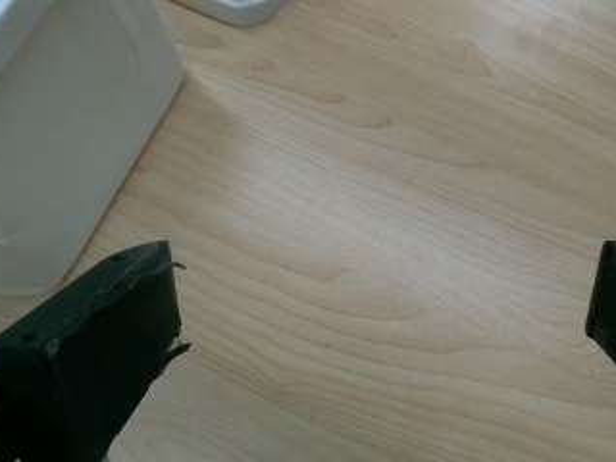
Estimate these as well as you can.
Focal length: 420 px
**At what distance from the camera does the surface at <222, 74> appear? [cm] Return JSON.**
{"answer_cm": 26.5}

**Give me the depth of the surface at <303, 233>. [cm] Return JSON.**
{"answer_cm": 24.6}

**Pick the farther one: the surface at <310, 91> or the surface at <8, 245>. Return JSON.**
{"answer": "surface at <310, 91>"}

